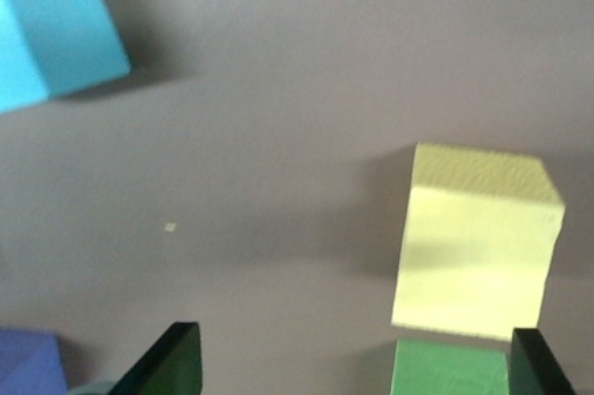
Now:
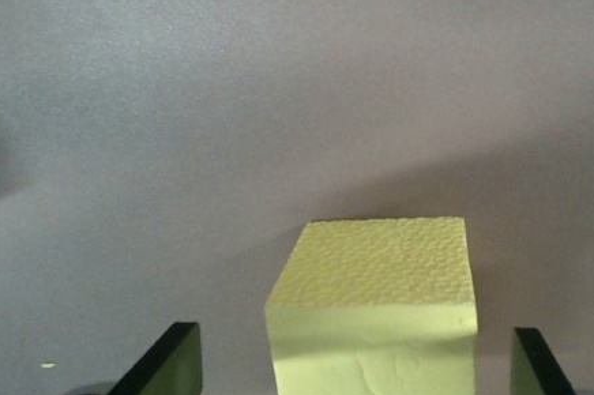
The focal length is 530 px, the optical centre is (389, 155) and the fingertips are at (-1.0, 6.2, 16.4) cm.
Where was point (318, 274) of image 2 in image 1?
[444, 172]
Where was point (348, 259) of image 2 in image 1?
[462, 168]
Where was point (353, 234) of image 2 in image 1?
[459, 154]
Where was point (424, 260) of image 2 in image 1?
[519, 178]
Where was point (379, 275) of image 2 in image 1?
[489, 181]
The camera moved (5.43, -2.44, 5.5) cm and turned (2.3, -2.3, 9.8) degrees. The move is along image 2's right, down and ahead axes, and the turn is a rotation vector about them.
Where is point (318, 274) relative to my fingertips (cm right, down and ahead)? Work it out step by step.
Same point in image 1: (444, 172)
Lens distortion: small
Corrected for the turn = (444, 172) rotated by (-2.3, 2.3, -9.8) degrees = (470, 182)
Shift in x = 470 - 318 = 152 px
Pixels from centre = 470 - 389 = 81 px
Depth = (focal length · move right - pixels from centre · move ahead) / shift = (530 · 5.43 - 81 · 5.5) / 152 = (2877.9 - 445.5) / 152 = 2432.4 / 152 = 16.0 cm
Right of the camera = (x - centre x) · depth / focal length = (318 - 389) · 16.0 / 530 = -2.1 cm
Down from the camera = (y - centre y) · depth / focal length = (274 - 155) · 16.0 / 530 = 3.6 cm
From the fingertips = (right, down, depth) - fingertips = (-2.1, 3.6, 16.0) - (-1.0, 6.2, 16.4) = (-1.1, -2.6, -0.4) cm
Between the fingers? no
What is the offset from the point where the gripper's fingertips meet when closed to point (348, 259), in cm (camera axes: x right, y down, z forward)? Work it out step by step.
Same point in image 1: (462, 168)
Lens distortion: small
Corrected for the turn = (462, 168) rotated by (-2.3, 2.3, -9.8) degrees = (487, 175)
Shift in x = 487 - 348 = 139 px
Pixels from centre = 487 - 389 = 98 px
Depth = (focal length · move right - pixels from centre · move ahead) / shift = (530 · 5.43 - 98 · 5.5) / 139 = (2877.9 - 539) / 139 = 2338.9 / 139 = 16.8 cm
Right of the camera = (x - centre x) · depth / focal length = (348 - 389) · 16.8 / 530 = -1.3 cm
Down from the camera = (y - centre y) · depth / focal length = (259 - 155) · 16.8 / 530 = 3.3 cm
From the fingertips = (right, down, depth) - fingertips = (-1.3, 3.3, 16.8) - (-1.0, 6.2, 16.4) = (-0.3, -2.9, 0.4) cm
Between the fingers? no
